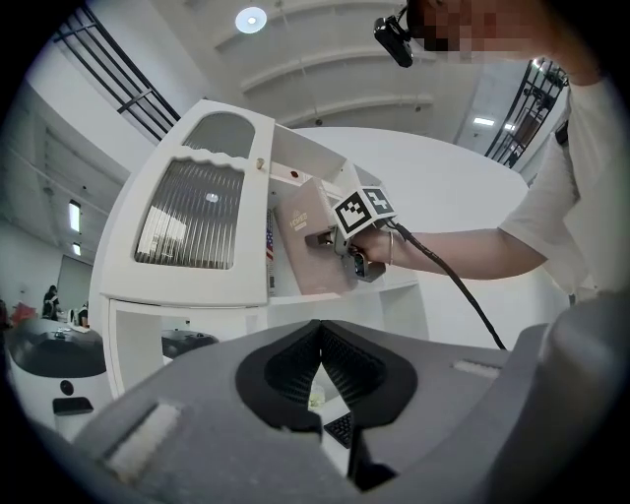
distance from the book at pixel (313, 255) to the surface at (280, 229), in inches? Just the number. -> 6.0
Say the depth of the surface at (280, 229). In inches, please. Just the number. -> 17.7
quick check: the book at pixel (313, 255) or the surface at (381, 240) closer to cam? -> surface at (381, 240)
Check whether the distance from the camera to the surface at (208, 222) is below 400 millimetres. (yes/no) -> yes
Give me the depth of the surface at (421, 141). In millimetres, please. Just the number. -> 1276
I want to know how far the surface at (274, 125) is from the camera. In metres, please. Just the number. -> 0.447
